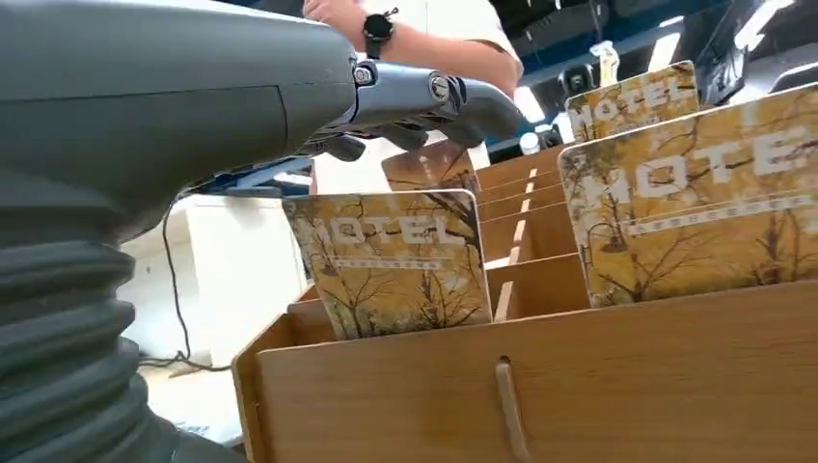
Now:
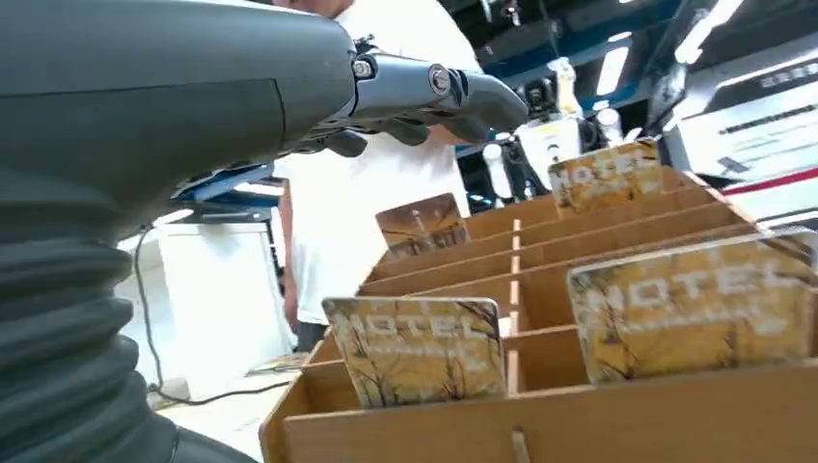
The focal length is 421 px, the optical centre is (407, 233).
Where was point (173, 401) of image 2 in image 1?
[197, 368]
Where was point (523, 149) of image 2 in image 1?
[560, 136]
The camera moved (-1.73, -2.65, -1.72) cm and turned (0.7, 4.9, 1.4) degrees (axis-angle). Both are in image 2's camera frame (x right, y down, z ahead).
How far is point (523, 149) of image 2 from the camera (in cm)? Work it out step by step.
Match in image 1: (560, 136)
Lens distortion: small
Corrected for the turn = (560, 136) rotated by (-0.7, -4.9, -1.4) degrees = (518, 141)
Disparity in y = 141 − 149 = -8 px, too small to triangulate
Depth ≈ 180.2 cm
